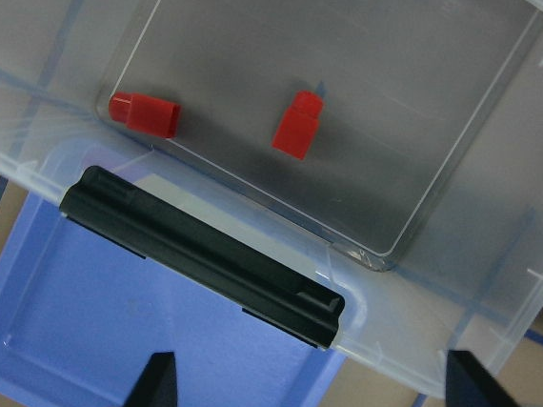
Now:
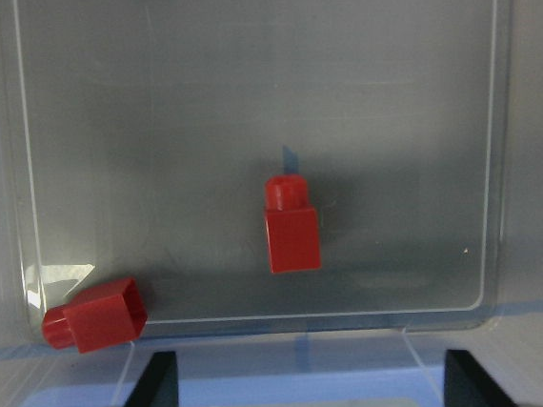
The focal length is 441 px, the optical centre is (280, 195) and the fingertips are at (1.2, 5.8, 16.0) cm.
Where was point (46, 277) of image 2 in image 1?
[124, 79]
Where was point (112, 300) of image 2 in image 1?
[166, 106]
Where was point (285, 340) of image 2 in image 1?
[250, 205]
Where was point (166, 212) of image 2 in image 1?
[224, 78]
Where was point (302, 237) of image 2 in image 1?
[302, 134]
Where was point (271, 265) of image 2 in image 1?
[274, 140]
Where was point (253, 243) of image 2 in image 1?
[267, 128]
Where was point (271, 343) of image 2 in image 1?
[241, 202]
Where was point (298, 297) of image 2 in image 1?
[274, 182]
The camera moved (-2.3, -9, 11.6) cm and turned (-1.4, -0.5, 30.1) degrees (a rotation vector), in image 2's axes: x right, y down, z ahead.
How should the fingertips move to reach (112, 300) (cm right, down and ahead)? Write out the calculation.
In image 1: (166, 106)
Lens distortion: small
With the camera's turn undone = (166, 106) rotated by (1.4, 0.5, -30.1) degrees = (138, 164)
Parallax in y = 164 − 300 = -136 px
Pixels from centre = 164 − 195 = -31 px
Depth = (focal length × move down − pixels from centre × move ahead) ÷ parallax = (441 × (-9) − (-31) × 11.6) ÷ (-136) = (-3969 − (-359.6)) ÷ (-136) = -3609.4 ÷ (-136) = 26.5 cm
Right of the camera = (x − centre x) × depth ÷ focal length = (112 − 280) × 26.5 ÷ 441 = -10.1 cm
Down from the camera = (y − centre y) × depth ÷ focal length = (300 − 195) × 26.5 ÷ 441 = 6.3 cm
From the fingertips = (right, down, depth) − fingertips = (-10.1, 6.3, 26.5) − (1.2, 5.8, 16.0) = (-11.3, 0.5, 10.5) cm
Between the fingers? no
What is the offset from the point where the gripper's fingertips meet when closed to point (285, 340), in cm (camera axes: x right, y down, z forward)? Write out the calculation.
In image 1: (250, 205)
Lens distortion: small
With the camera's turn undone = (250, 205) rotated by (1.4, 0.5, -30.1) degrees = (260, 207)
Parallax in y = 207 − 340 = -133 px
Pixels from centre = 207 − 195 = 12 px
Depth = (focal length × move down − pixels from centre × move ahead) ÷ parallax = (441 × (-9) − 12 × 11.6) ÷ (-133) = (-3969 − 139.2) ÷ (-133) = -4108.2 ÷ (-133) = 30.9 cm
Right of the camera = (x − centre x) × depth ÷ focal length = (285 − 280) × 30.9 ÷ 441 = 0.4 cm
Down from the camera = (y − centre y) × depth ÷ focal length = (340 − 195) × 30.9 ÷ 441 = 10.2 cm
From the fingertips = (right, down, depth) − fingertips = (0.4, 10.2, 30.9) − (1.2, 5.8, 16.0) = (-0.8, 4.4, 14.9) cm
Between the fingers? no
